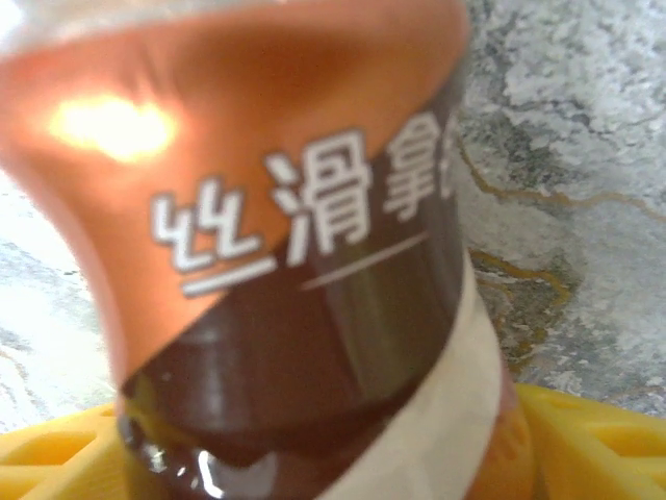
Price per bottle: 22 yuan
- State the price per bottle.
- The price per bottle is 22 yuan.
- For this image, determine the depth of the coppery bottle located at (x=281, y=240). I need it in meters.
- about 0.057 m
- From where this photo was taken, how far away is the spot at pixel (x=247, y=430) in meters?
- about 0.060 m
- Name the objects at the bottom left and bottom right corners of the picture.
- They are the yellow fingers of a gripper.
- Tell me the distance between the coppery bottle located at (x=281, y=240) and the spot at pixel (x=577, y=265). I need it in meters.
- about 0.052 m
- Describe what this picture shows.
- A close-up of a bottle with a copper and dark brown wrapper printed with white Chinese characters, with yellow gripper parts at the bottom corners and a grey and white marbled surface behind.
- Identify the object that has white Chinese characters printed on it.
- It is a drink bottle.
